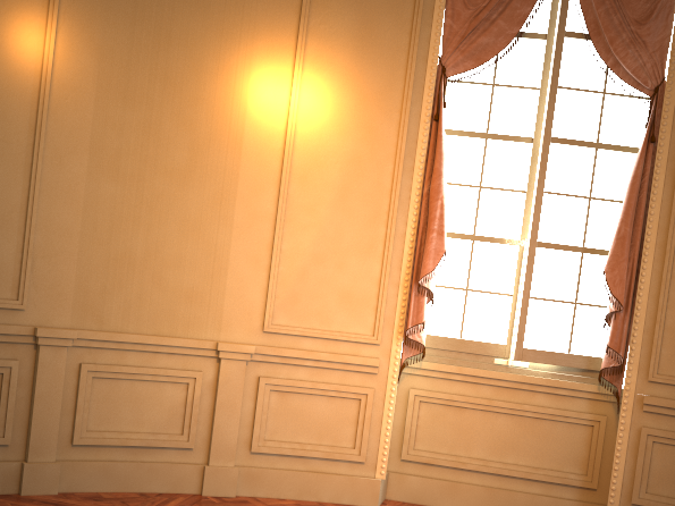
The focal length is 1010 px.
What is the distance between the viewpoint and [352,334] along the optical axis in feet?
19.4

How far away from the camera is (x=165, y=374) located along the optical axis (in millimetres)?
5643

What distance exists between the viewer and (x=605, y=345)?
19.5 feet

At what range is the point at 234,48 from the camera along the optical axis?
18.9 feet

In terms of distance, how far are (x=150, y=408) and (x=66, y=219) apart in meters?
1.14

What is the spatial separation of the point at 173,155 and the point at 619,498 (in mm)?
3190

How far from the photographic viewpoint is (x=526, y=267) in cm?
596

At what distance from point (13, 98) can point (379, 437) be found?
9.03 feet

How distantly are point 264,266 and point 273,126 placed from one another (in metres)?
0.80

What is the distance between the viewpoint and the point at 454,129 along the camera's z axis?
6.20m

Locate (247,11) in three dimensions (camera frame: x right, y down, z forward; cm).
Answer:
(-50, -135, 580)

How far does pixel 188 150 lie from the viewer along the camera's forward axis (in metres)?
5.69

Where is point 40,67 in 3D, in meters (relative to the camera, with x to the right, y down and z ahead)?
(-1.51, -0.94, 5.27)

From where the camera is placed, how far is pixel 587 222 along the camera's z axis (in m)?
5.97

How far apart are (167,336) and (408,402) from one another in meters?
1.55

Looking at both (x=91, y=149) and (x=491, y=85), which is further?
(x=491, y=85)

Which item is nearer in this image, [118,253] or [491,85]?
[118,253]

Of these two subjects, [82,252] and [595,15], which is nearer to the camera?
[82,252]

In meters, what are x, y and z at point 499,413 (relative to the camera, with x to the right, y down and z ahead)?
(0.99, 0.98, 6.08)

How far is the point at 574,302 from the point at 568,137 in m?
0.98

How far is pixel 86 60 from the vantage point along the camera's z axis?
17.8ft
